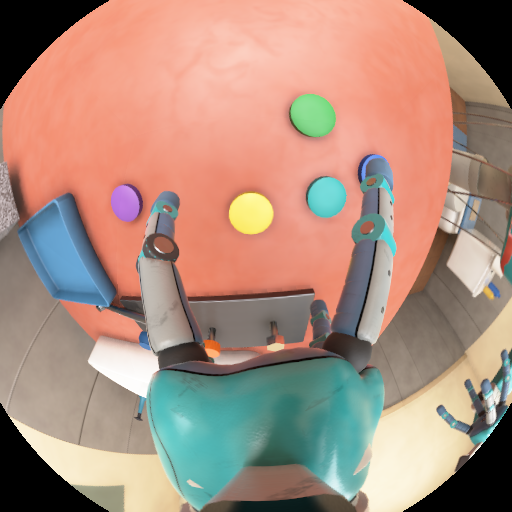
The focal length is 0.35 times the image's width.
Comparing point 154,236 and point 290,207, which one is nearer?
point 154,236

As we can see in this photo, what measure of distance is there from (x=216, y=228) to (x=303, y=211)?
9.5 centimetres

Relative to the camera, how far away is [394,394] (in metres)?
0.815

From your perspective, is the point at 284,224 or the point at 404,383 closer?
the point at 284,224

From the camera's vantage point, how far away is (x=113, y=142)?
12.1 centimetres

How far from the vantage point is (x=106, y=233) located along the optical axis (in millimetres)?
181

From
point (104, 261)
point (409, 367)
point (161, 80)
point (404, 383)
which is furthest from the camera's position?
point (409, 367)

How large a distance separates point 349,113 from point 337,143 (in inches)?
1.50

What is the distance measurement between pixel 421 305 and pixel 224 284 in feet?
8.266

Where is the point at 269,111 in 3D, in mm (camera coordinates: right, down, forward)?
(12, -131, 123)

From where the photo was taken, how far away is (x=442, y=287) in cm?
129.2

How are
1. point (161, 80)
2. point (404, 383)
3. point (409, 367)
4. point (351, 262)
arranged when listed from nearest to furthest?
point (351, 262) → point (161, 80) → point (404, 383) → point (409, 367)

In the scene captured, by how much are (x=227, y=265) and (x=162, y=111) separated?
190 mm

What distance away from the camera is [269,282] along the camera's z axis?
0.765ft

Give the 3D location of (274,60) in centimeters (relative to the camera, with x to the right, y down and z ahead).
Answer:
(1.7, -18.0, 9.1)

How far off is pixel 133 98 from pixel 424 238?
439 mm

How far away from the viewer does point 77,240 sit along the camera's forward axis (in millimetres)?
155

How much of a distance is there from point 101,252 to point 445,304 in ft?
9.204

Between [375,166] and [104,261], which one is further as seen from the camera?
[104,261]

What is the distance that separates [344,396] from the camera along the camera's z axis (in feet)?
0.075

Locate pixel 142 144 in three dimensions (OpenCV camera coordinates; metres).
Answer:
(-0.115, -0.113, 0.130)

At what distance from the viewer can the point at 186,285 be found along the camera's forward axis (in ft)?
0.764

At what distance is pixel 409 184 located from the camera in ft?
0.510
